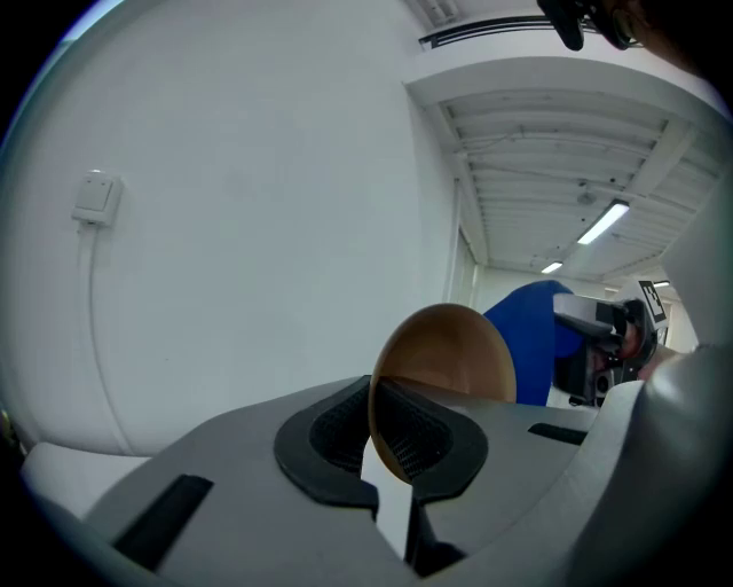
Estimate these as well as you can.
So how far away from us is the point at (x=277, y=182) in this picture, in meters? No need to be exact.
The point at (x=277, y=182) sits about 0.35 m away.
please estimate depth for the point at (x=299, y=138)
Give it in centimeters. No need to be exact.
Depth: 35 cm.
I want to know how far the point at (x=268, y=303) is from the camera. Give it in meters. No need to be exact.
It's about 0.39 m away.
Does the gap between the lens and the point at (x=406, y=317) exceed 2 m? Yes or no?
No.
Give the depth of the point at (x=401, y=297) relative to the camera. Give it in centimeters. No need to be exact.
Looks like 91 cm.
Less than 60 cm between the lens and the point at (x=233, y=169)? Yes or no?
Yes.
